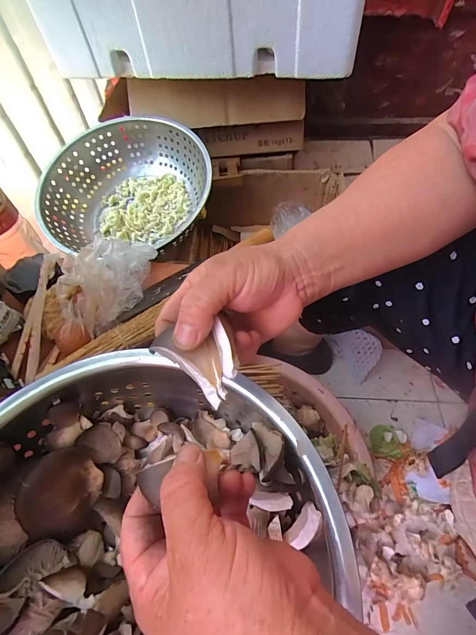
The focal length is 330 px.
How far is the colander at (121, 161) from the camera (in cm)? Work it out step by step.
Endpoints: (37, 185), (212, 185)
True span ≈ 35.3 cm
Span in pixels = 212 - 37 = 175 px
Depth = focal length * true span / span in pixels = 330 * 35.3 / 175 = 66.6 cm
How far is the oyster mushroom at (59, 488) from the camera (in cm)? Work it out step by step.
Endpoints: (63, 448), (62, 538)
True span ≈ 8.9 cm
Span in pixels = sqrt((63 - 62)^2 + (538 - 448)^2) = 90 px
Depth = focal length * true span / span in pixels = 330 * 8.9 / 90 = 32.6 cm
